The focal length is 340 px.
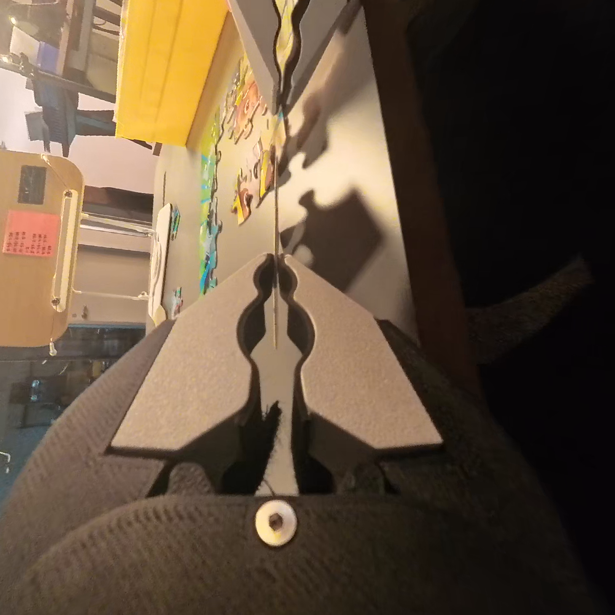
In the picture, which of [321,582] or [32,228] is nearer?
[321,582]

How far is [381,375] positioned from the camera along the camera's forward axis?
82 millimetres

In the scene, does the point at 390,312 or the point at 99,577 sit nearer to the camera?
the point at 99,577

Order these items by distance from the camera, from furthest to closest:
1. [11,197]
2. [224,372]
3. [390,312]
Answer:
[11,197], [390,312], [224,372]

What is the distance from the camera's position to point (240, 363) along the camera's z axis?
0.268 ft

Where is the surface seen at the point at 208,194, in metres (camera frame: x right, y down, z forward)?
(-0.119, -0.135, 0.386)

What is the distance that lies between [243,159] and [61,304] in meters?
0.47

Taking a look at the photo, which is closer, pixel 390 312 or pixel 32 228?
pixel 390 312

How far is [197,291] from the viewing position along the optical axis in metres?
0.40

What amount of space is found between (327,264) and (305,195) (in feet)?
0.17

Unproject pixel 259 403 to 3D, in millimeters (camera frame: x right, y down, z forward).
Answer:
(-31, 58, 209)

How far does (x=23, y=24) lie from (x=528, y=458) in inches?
123.66

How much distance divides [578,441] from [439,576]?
0.518ft

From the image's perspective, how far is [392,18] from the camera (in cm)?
17.6

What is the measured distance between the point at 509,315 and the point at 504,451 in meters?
0.35

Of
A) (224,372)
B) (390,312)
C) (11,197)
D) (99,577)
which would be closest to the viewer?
(99,577)

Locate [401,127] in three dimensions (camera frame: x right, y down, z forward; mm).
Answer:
(42, -83, 156)

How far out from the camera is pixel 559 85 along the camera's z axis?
6.26 inches

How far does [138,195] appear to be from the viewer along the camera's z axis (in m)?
2.90

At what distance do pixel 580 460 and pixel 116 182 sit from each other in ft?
14.97

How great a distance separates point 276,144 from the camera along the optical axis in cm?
24.1

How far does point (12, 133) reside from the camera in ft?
13.01

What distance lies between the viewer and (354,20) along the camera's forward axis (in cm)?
17.3
